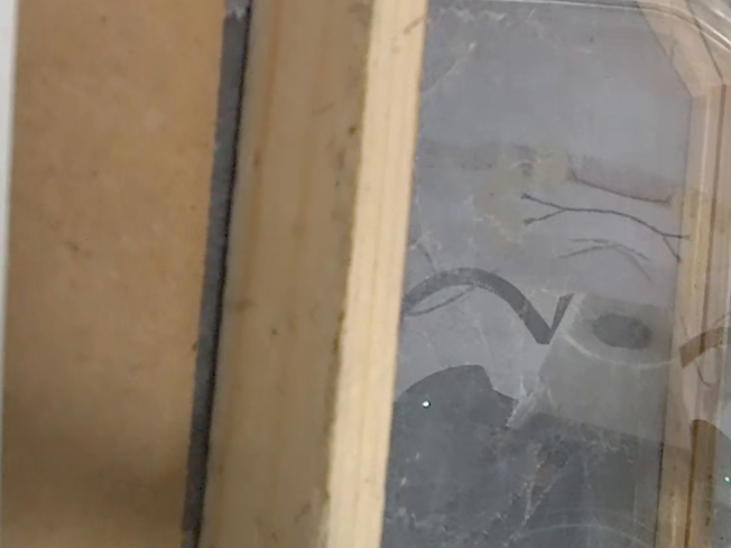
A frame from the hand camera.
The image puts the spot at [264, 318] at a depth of 9.5 centimetres.
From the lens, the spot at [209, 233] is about 9.5 centimetres away.
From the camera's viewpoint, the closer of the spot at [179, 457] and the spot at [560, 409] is the spot at [179, 457].
